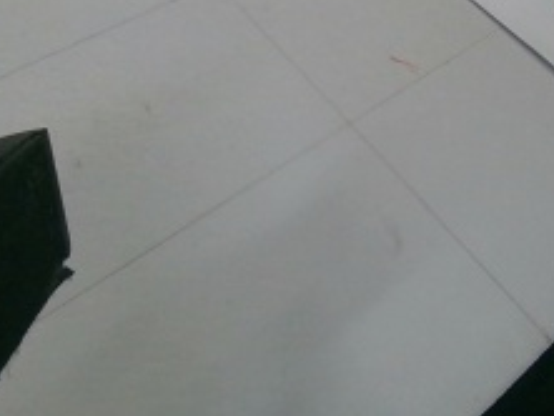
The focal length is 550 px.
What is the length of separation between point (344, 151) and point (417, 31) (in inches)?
2.94

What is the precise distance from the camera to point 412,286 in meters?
0.185

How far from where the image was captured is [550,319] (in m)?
0.184

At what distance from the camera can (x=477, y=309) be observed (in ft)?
0.603

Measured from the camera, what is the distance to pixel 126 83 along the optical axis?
212 millimetres

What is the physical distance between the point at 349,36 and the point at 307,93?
38 mm

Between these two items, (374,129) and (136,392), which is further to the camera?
(374,129)

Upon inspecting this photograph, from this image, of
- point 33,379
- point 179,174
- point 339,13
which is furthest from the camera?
point 339,13

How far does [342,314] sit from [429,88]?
4.13 inches

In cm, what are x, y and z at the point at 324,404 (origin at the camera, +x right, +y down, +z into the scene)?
(1.5, 6.0, 16.6)

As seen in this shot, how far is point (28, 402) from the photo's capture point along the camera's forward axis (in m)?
0.160

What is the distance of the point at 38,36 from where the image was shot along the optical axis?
219 mm

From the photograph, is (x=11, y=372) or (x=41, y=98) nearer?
(x=11, y=372)

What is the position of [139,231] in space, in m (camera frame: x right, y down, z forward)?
(-0.046, 0.008, 0.186)

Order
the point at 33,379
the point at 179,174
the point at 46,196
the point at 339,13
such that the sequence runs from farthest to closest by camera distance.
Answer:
the point at 339,13 → the point at 179,174 → the point at 33,379 → the point at 46,196

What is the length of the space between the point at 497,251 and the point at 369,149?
0.060 meters

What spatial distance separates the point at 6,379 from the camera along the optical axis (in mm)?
162

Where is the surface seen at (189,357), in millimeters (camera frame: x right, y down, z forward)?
(-27, 46, 169)

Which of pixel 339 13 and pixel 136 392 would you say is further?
pixel 339 13

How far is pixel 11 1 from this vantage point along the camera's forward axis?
8.89 inches

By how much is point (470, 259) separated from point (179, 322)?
10.3 cm

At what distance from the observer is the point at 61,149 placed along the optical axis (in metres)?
0.197

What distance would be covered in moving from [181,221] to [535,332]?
126 mm
